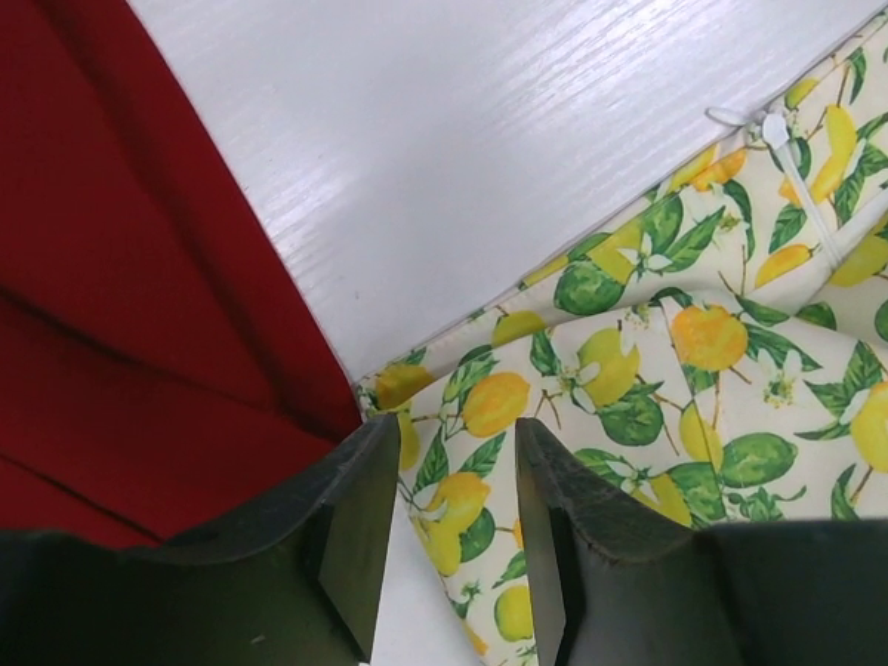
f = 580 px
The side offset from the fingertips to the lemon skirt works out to eight centimetres right.
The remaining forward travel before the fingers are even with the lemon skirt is three centimetres.
